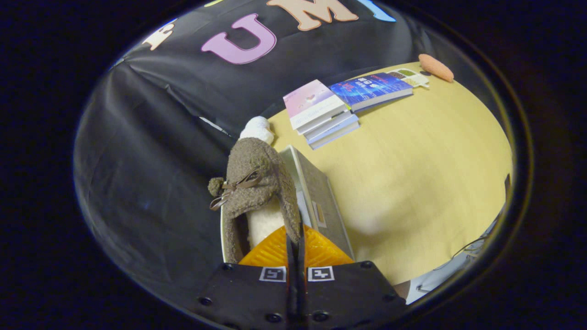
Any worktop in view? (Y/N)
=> Y
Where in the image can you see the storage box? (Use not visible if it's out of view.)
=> (321, 202)
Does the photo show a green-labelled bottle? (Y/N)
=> N
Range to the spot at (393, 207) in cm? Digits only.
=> 28.1
